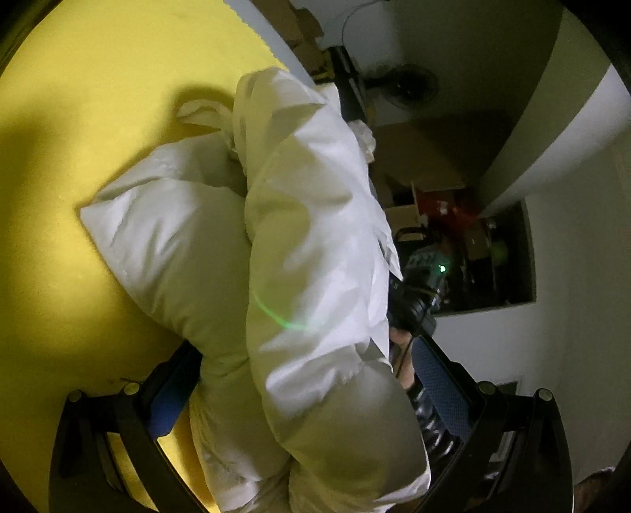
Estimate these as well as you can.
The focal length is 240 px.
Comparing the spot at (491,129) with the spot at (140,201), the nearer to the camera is the spot at (140,201).
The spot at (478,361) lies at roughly 1.5 meters from the camera.
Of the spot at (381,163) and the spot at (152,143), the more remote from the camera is the spot at (381,163).
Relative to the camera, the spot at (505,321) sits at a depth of 1.4 meters.
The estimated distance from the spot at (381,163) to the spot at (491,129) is 1.3 meters.
